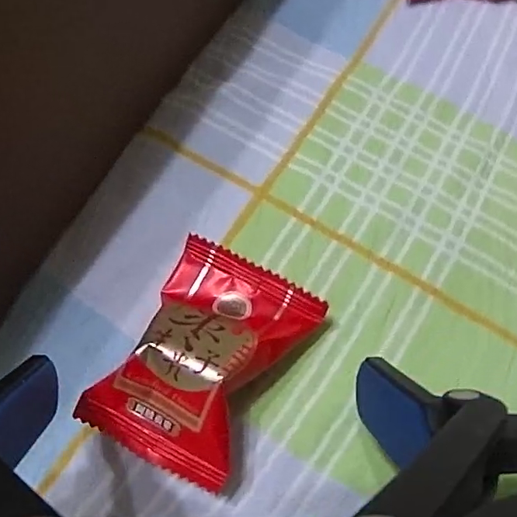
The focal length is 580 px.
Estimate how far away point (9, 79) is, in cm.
15.3
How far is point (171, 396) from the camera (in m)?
0.164
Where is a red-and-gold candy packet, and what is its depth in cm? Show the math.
Location: (228, 317)
Endpoints: (142, 456), (257, 266)
Apparent span = sqrt((257 - 142)**2 + (456 - 266)**2) = 222 px
Physical span ~ 7.0 cm
Depth = focal length * physical span / apparent span = 580 * 7.0 / 222 = 18.3 cm
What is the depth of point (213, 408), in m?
0.160
